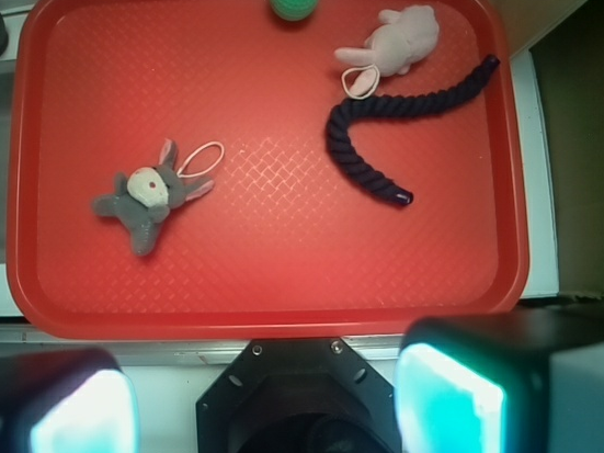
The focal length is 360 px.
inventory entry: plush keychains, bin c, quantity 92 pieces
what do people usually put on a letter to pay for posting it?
a postage stamp

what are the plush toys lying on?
a red plastic tray

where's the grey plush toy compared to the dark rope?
to the left of it

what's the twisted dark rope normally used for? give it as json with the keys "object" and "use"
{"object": "rope", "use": "tying or pulling things"}

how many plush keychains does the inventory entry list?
the entry lists 92 pieces.

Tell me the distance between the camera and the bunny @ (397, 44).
Somewhere near 27.8 cm.

